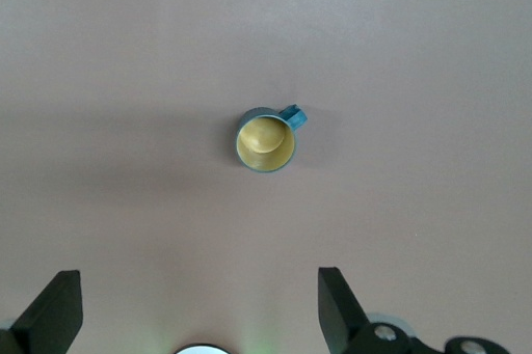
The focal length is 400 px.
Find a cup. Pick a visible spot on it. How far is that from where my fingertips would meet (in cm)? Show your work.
Where the fingertips would meet: at (200, 275), depth ≈ 16.4 cm
Cup: at (267, 130), depth ≈ 62.4 cm
Ahead = object depth − fingertip depth = 62.4 − 16.4 = 46.0 cm
Right of the fingertips ≈ 7.3 cm
Down from the fingertips ≈ -5.8 cm
Total distance = √(ahead² + right² + down²) = √(46.0² + 7.3² + (-5.8)²) = 46.9 cm
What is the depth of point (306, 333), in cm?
70.5
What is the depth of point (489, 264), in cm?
66.1
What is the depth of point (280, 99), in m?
0.62
